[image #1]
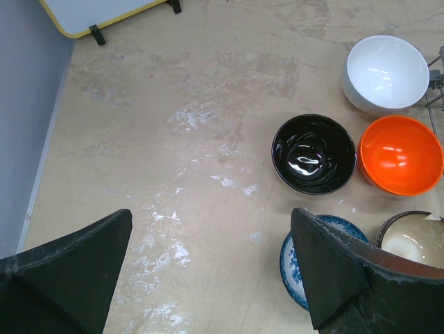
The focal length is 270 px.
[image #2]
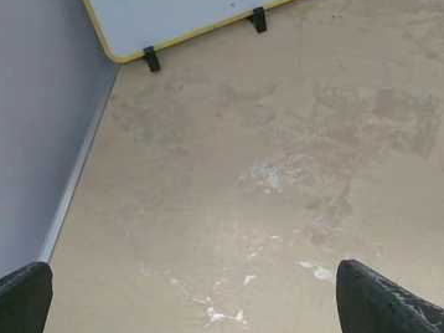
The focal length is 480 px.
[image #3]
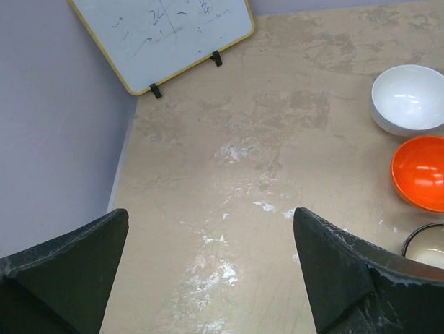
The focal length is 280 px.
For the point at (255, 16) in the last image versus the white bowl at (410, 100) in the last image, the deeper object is the point at (255, 16) in the last image.
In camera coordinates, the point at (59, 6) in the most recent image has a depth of 459 mm.
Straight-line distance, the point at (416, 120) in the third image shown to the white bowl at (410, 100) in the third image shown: 35 mm.
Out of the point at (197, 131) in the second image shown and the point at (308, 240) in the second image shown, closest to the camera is the point at (308, 240) in the second image shown.
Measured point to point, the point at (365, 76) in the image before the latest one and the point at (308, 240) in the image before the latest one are 218 mm apart.
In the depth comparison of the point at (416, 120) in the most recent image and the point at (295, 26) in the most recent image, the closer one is the point at (416, 120) in the most recent image.
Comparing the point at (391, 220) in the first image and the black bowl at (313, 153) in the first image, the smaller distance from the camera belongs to the point at (391, 220) in the first image.
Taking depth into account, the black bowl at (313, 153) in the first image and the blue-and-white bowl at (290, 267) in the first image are 163 mm apart.
